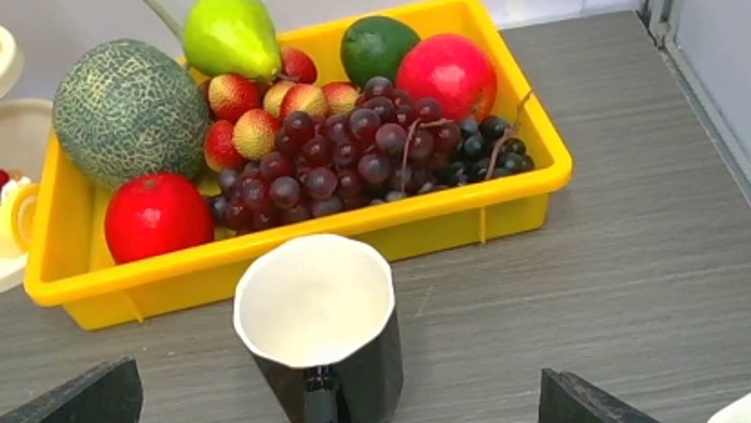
Is the tool center point of the end effector to the right of the black mug?
1) No
2) Yes
2
relative to the yellow fruit tray located at <113, 285>, is the black mug left or right in the picture?
1) left
2) right
2
Suppose the gripper extends 40 centimetres forward. Do the fingertips end up beyond the point level with the yellow fruit tray located at <113, 285>?
1) No
2) Yes
2
